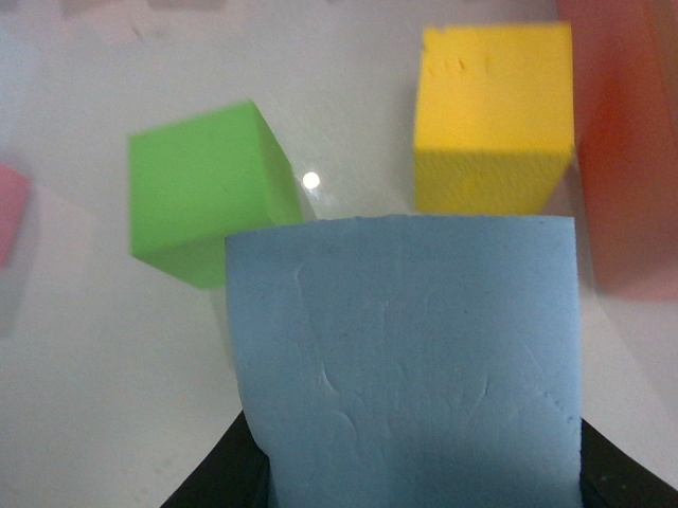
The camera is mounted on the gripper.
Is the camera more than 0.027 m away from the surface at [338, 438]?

Yep.

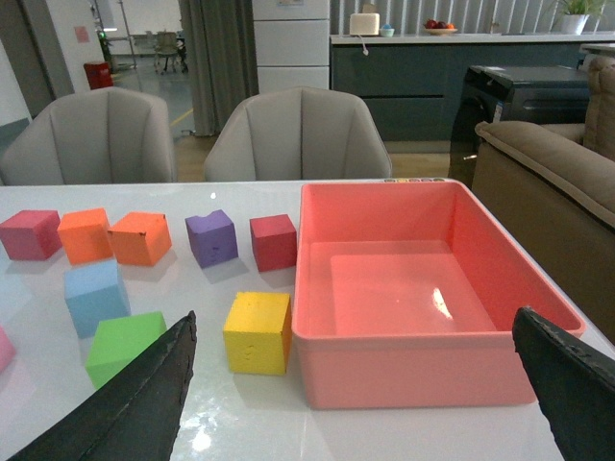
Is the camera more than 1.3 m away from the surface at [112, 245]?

Nope.

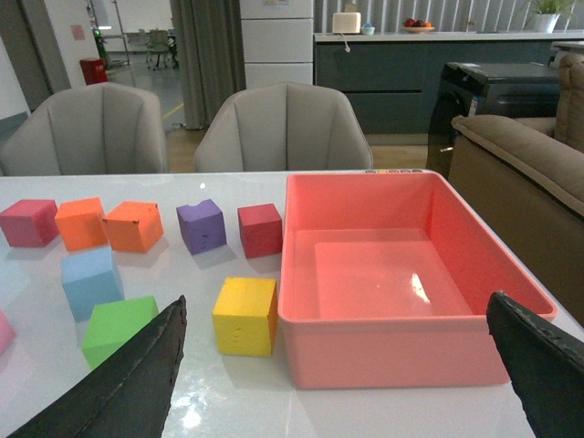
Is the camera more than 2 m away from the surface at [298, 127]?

Nope.

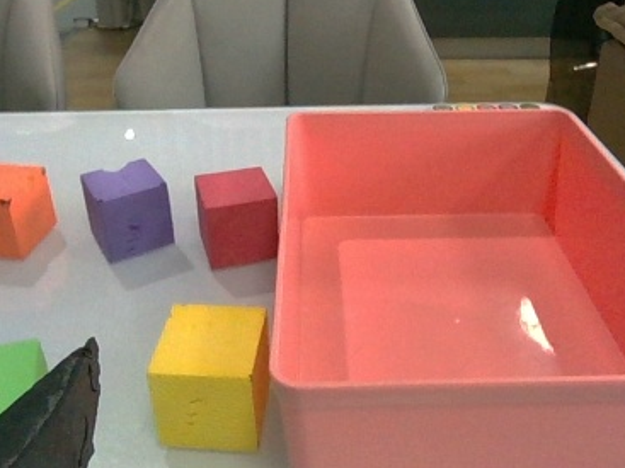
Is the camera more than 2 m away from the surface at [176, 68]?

Nope.

